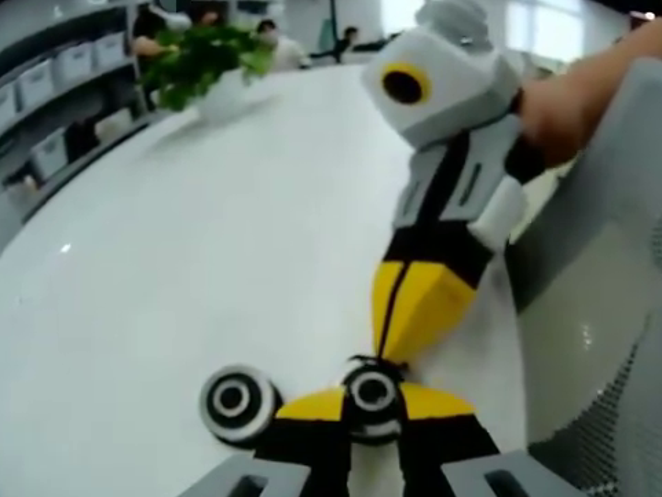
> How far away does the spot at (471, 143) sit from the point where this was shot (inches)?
Roughly 5.2 inches from the viewpoint.
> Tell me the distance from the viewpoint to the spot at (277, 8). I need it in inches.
It's about 123.5 inches away.
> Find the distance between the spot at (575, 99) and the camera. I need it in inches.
Close to 5.1 inches.
